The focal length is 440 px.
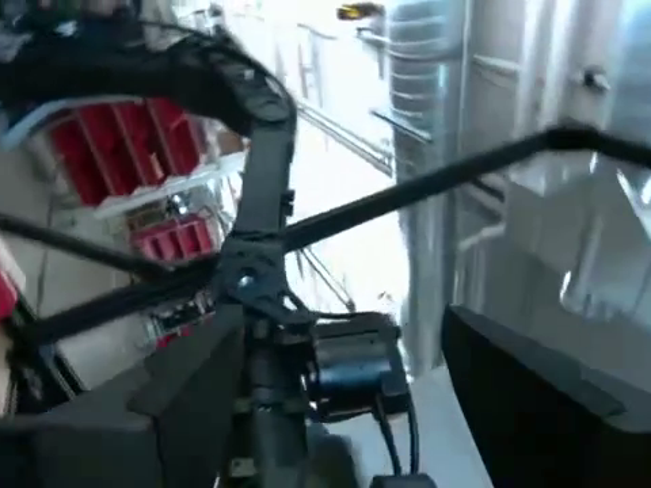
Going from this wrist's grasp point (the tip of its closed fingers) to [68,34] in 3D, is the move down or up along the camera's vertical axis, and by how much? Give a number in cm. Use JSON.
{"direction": "up", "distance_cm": 21.7}

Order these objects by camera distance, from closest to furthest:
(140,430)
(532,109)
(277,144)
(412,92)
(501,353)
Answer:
1. (140,430)
2. (501,353)
3. (277,144)
4. (532,109)
5. (412,92)

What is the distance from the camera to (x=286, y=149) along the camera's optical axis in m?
0.37

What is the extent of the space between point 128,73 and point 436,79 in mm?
2299

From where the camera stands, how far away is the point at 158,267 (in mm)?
639

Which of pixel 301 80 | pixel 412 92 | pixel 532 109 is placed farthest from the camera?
pixel 301 80

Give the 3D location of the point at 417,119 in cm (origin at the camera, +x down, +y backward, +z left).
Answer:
(-72.5, -261.3, -53.0)

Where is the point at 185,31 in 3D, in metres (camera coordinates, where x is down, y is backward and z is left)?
(-0.196, -0.399, 0.130)

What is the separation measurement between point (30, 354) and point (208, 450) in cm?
65.6

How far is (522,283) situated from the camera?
102.80 inches

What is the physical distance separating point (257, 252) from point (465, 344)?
239 millimetres

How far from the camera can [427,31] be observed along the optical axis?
231.1 cm

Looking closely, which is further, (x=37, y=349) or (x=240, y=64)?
(x=37, y=349)

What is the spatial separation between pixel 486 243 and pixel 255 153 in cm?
229.0

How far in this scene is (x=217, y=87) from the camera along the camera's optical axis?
40.3cm

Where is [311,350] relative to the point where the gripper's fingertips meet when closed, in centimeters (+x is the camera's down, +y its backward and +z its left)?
(5.4, -19.5, 1.4)

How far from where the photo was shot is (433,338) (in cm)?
363.0

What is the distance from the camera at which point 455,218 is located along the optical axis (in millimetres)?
3039

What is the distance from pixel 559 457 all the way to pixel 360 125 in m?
3.50

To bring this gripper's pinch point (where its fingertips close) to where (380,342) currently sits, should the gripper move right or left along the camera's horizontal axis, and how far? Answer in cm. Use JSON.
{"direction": "right", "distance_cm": 3.4}

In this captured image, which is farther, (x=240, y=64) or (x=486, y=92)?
(x=486, y=92)

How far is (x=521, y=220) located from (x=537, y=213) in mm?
124

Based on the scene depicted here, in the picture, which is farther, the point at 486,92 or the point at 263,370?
the point at 486,92

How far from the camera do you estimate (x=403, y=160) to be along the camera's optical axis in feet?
9.29

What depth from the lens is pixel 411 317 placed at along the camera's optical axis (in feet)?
11.58

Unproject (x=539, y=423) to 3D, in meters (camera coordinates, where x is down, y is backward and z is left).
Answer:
(0.028, -0.070, -0.033)

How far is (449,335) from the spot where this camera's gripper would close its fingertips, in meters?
0.03
